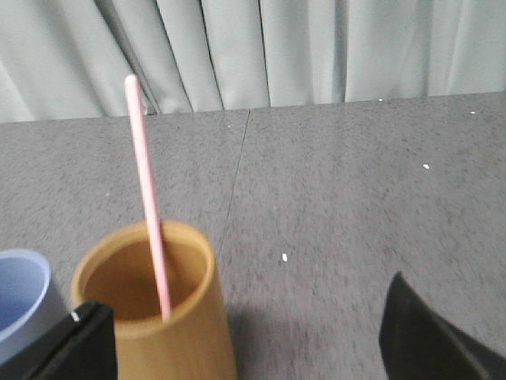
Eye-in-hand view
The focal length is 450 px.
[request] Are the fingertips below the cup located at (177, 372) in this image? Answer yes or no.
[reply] No.
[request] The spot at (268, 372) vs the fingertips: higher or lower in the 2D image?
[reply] In the 2D image, the spot at (268, 372) appears lower than the fingertips.
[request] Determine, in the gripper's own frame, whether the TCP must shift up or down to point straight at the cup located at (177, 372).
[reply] For pointing at the cup located at (177, 372), the required vertical shift in the tool frame is down.
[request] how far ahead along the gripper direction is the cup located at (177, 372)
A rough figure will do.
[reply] The cup located at (177, 372) lies ahead of the gripper tips, along the gripper axis, by 4 inches.
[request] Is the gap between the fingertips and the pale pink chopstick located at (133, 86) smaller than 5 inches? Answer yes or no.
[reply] no
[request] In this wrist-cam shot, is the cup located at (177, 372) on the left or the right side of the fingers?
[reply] Relative to the end effector, the cup located at (177, 372) falls on the left.
